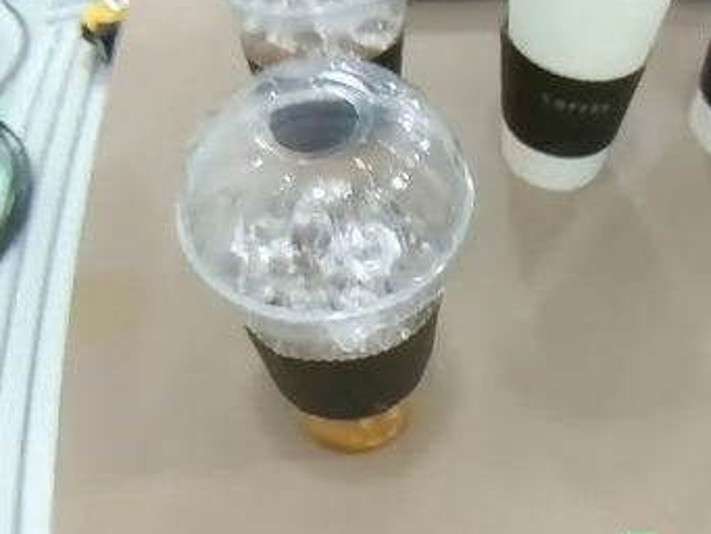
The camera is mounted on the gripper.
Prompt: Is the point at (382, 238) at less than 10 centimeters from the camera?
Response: no

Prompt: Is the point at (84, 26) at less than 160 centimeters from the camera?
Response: yes

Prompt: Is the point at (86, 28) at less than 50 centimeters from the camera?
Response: no

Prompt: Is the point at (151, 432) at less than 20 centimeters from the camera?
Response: no

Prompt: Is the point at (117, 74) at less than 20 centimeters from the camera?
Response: no

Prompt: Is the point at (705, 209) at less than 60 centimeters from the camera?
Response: yes

